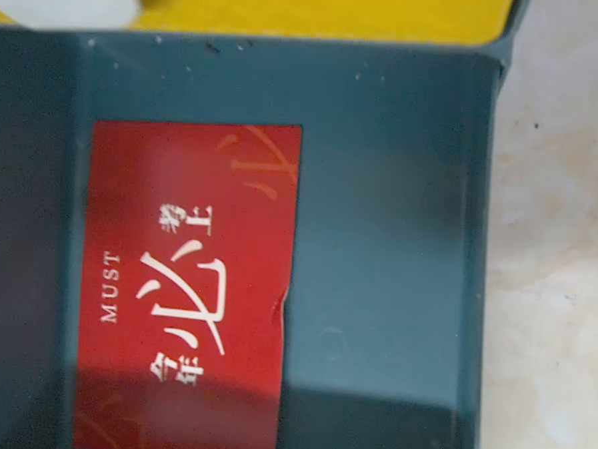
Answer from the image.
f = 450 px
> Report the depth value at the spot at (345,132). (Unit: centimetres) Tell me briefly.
From where the picture was taken, the spot at (345,132) is about 18.7 cm away.
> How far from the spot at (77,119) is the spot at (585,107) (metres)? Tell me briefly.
A string stretched from the spot at (585,107) to the spot at (77,119) would measure 0.221 m.
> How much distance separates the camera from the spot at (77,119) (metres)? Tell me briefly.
Looking through the camera, the spot at (77,119) is about 0.223 m away.
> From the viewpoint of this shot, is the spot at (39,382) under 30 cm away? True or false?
True
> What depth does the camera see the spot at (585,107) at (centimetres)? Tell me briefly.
The estimated depth of the spot at (585,107) from the camera is 16.3 cm.
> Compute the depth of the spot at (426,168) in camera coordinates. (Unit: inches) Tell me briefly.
The distance between the lens and the spot at (426,168) is 7.0 in.
